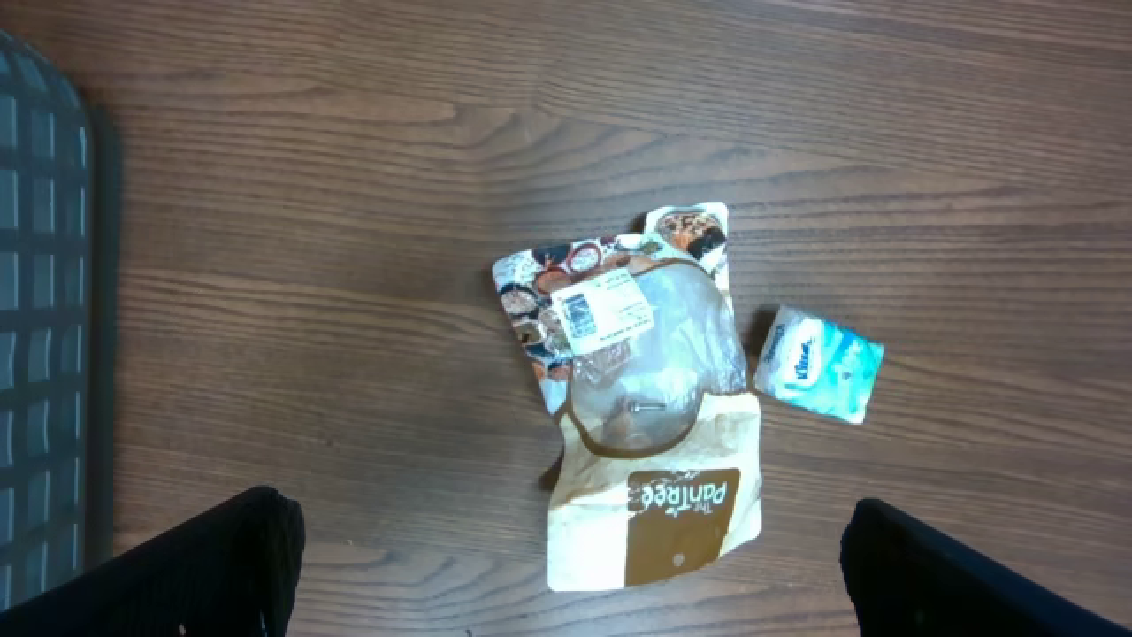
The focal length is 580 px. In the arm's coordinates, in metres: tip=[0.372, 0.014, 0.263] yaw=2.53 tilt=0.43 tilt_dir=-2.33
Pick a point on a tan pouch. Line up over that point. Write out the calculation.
Tan pouch: pixel (664, 505)
Going straight down, the gripper lands at: (540, 365)
Error right in the picture ≈ 0.070 m
Error up in the picture ≈ -0.078 m
Picture right, in the arm's axes = (cos(yaw), sin(yaw)) = (cos(2.53), sin(2.53)) = (-0.819, 0.574)
Picture up, in the arm's axes = (-sin(yaw), cos(yaw)) = (-0.574, -0.819)
Move = error right × picture right + error up × picture up = 0.070 × (-0.819, 0.574) + (-0.078) × (-0.574, -0.819) = (-0.013, 0.104) m
Goal = tip + move = (0.372, 0.014) + (-0.013, 0.104) = (0.359, 0.118) m
Length of the move = √((-0.013)² + 0.104²) = 0.105 m
Lined up before moving (within 0.02 m)? 0.105 ≥ 0.02, so no
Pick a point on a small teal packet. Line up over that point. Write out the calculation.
Small teal packet: pixel (818, 361)
Going straight down, the gripper lands at: (540, 365)
Error right in the picture ≈ 0.161 m
Error up in the picture ≈ 0.003 m
Picture right, in the arm's axes = (cos(yaw), sin(yaw)) = (cos(2.53), sin(2.53)) = (-0.819, 0.574)
Picture up, in the arm's axes = (-sin(yaw), cos(yaw)) = (-0.574, -0.819)
Move = error right × picture right + error up × picture up = 0.161 × (-0.819, 0.574) + 0.003 × (-0.574, -0.819) = (-0.134, 0.090) m
Goal = tip + move = (0.372, 0.014) + (-0.134, 0.090) = (0.238, 0.104) m
Length of the move = √((-0.134)² + 0.090²) = 0.161 m
Lined up before moving (within 0.02 m)? 0.161 ≥ 0.02, so no
